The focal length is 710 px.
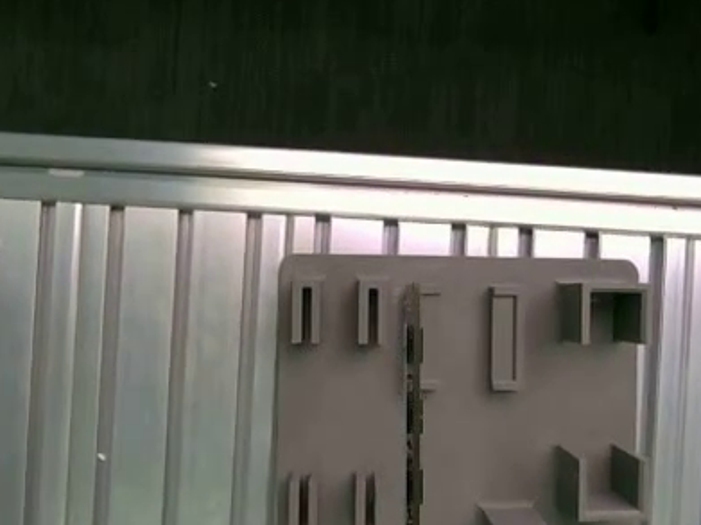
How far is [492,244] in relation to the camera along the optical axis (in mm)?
415

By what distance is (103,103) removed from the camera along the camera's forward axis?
4.022ft

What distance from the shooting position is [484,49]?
124.5cm

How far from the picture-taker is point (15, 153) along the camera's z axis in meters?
0.41

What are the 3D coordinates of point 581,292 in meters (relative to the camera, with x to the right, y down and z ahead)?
(0.122, 0.016, 0.373)

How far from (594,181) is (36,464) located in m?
0.36

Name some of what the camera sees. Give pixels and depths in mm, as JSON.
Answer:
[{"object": "bench", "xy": [121, 445], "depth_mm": 407}, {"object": "grey tray", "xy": [336, 425], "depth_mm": 403}]

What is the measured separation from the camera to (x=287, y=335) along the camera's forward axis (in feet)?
1.33

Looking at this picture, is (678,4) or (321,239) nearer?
(321,239)

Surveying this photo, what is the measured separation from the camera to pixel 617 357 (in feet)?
1.34

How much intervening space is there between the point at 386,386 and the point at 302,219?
0.11 m

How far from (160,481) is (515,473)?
0.671 ft

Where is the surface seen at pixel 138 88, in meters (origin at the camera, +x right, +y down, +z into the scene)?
(-0.360, -0.296, 1.227)

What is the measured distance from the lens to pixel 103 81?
1.23 meters

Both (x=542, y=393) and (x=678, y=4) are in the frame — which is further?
(x=678, y=4)

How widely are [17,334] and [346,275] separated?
0.19 m

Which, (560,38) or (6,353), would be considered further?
(560,38)

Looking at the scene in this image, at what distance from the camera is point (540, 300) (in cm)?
40.8
